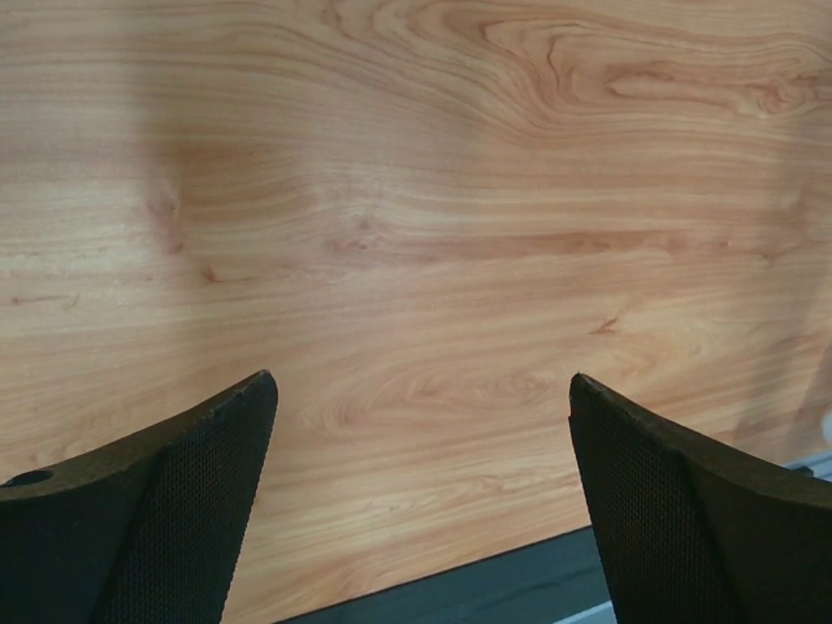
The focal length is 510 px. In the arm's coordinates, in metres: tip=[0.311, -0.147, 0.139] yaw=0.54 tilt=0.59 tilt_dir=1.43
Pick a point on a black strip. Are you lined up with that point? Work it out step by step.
Black strip: at (520, 586)
Going straight down, the gripper lands at: (324, 262)
Error right in the picture: about 0.152 m
Error up in the picture: about -0.318 m
Picture right, in the arm's axes = (cos(yaw), sin(yaw)) = (cos(0.54), sin(0.54)) = (0.858, 0.514)
Picture up, in the arm's axes = (-sin(yaw), cos(yaw)) = (-0.514, 0.858)
Move = error right * picture right + error up * picture up = 0.152 * (0.858, 0.514) + (-0.318) * (-0.514, 0.858) = (0.294, -0.195) m
Goal = tip + move = (0.311, -0.147) + (0.294, -0.195) = (0.605, -0.342) m
Distance to move = sqrt(0.294^2 + (-0.195)^2) = 0.353 m
Lined up (within 0.02 m)? 0.353 >= 0.02, so no
